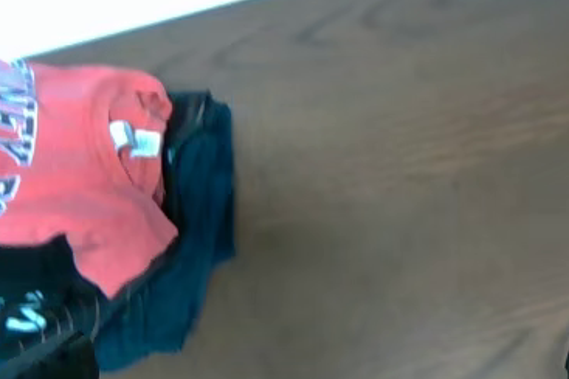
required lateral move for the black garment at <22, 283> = left
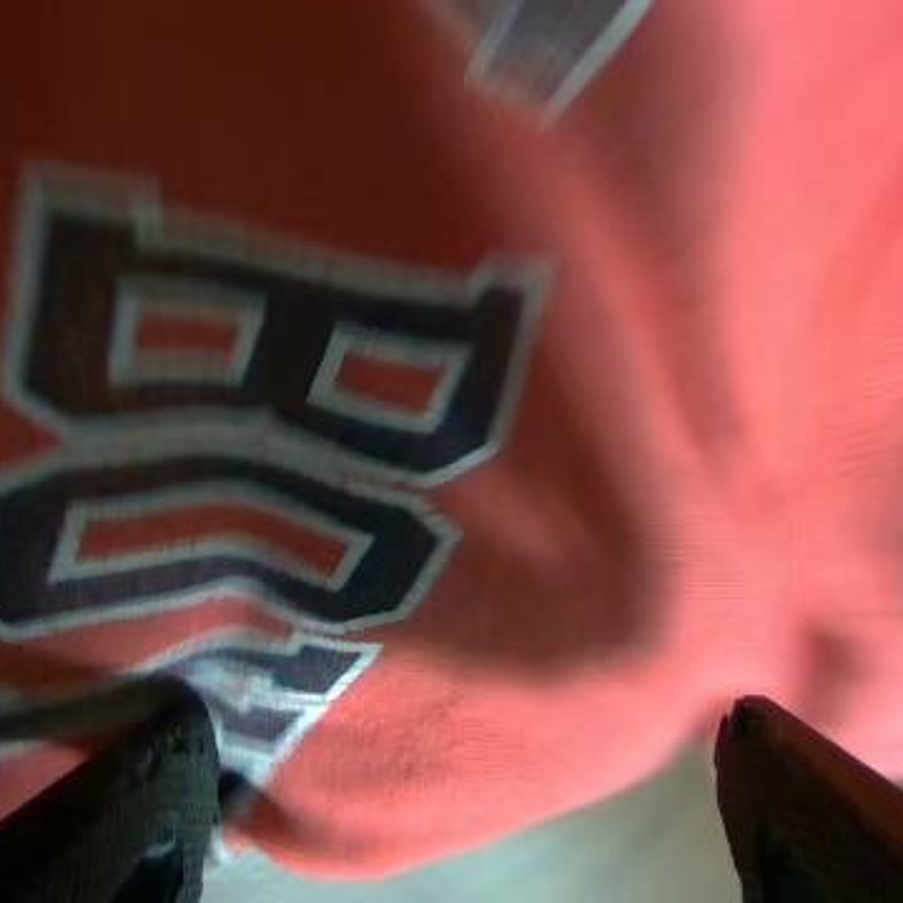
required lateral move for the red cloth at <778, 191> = right
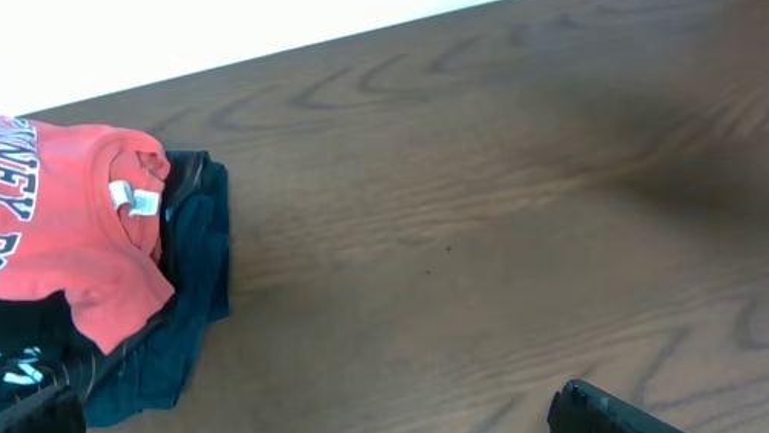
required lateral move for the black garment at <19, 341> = left
